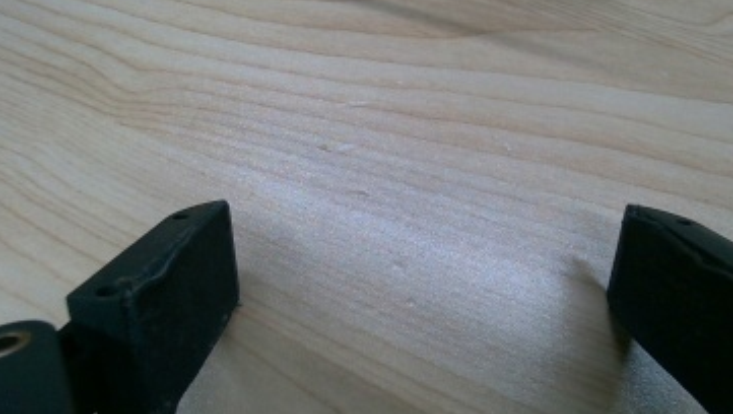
depth of the point at (248, 394)
Give it in meters.

0.09 m or so.

Can you tell how far the point at (102, 136) is from the camera (meters)?

Maybe 0.12 m.

Straight-line distance, the point at (214, 126) to the point at (206, 266) (meters)?

I get 0.06 m.

what's the real distance the point at (102, 136) to the point at (248, 394)
Give it in meters.

They're about 0.08 m apart.

how far away is the point at (130, 15) from the camera in this shot
Give it in meters.

About 0.14 m.

At what distance from the camera does the point at (214, 126) appear (meters)?

It's about 0.12 m away.

Is the separation between the point at (547, 394) and the camera under 0.06 m? (Y/N)

N

